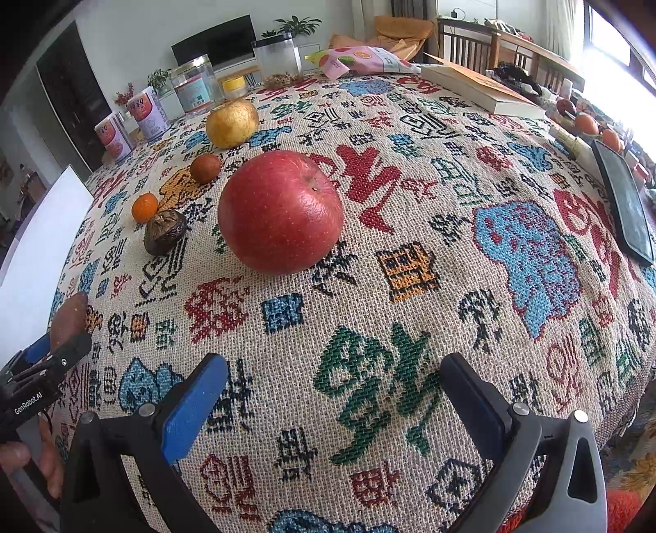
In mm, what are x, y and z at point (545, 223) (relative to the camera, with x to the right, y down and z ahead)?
(169, -46, 142)

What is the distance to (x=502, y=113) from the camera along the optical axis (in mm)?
242

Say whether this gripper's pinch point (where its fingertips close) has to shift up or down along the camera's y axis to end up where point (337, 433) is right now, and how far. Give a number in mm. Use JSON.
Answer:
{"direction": "down", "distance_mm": 34}

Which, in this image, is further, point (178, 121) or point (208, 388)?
point (178, 121)

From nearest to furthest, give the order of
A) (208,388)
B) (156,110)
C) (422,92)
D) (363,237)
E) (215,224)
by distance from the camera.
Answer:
(208,388), (363,237), (215,224), (422,92), (156,110)

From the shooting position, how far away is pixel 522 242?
0.138 metres

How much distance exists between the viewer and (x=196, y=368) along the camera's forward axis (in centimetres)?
8.9

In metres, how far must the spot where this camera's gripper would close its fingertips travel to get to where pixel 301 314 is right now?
0.027

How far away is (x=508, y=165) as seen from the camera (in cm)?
17.6

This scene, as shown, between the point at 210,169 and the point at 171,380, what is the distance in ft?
0.627

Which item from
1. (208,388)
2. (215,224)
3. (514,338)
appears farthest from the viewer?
(215,224)

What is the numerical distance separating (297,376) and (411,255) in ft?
0.311

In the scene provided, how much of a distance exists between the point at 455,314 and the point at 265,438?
0.116 meters

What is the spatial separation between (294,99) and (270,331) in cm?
36.7

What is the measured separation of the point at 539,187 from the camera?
0.161 m

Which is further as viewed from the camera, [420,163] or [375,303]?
[420,163]

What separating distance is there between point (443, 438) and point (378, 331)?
0.211 ft

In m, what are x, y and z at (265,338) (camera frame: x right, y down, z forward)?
(-0.036, 0.031, 0.131)

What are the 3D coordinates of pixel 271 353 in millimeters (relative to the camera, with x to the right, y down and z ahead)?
(-32, 37, 125)

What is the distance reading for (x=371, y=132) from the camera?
0.225 meters

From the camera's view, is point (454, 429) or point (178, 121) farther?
point (178, 121)

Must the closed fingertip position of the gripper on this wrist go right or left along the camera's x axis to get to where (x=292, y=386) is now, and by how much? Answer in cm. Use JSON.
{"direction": "left", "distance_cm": 2.1}

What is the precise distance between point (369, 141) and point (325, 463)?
25.6 centimetres

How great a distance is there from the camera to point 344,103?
0.282m

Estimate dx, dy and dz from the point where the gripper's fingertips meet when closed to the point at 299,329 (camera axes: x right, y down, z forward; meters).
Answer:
(-0.018, -0.011, 0.001)

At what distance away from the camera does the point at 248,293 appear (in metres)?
0.146

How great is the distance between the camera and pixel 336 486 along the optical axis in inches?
3.45
